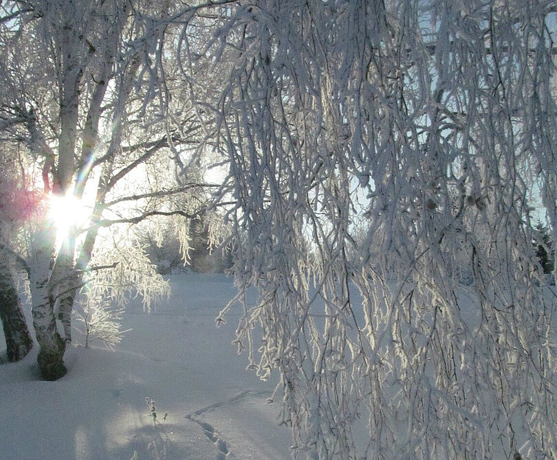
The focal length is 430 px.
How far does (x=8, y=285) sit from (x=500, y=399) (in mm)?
5813

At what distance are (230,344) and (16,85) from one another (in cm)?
555

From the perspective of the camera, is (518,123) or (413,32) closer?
(413,32)

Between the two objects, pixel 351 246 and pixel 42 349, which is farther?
pixel 42 349

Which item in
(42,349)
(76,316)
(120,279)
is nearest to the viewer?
(42,349)

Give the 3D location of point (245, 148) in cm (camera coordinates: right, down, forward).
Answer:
(-14, -34, 182)

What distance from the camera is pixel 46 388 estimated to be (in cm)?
446

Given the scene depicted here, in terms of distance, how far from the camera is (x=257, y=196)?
60.2 inches

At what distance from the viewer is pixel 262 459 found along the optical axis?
3.19 meters

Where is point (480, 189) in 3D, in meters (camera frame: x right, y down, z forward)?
(0.74, -0.15, 1.59)

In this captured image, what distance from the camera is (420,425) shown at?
1.55 m

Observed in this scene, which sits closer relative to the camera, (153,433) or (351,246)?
(351,246)

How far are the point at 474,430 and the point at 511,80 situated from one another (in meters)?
1.37

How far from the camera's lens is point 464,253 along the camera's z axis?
1653 mm

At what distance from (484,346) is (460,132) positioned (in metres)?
0.90

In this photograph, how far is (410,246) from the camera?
1407 millimetres

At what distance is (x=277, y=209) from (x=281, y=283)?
10.6 inches

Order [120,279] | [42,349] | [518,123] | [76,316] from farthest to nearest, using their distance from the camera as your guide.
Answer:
[76,316]
[120,279]
[42,349]
[518,123]

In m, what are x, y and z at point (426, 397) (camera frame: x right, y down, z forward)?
(0.46, 0.52, 1.33)

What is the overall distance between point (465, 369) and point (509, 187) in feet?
2.35

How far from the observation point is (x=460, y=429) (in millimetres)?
1843

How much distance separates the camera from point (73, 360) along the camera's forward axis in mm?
5422

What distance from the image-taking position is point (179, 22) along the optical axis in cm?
171
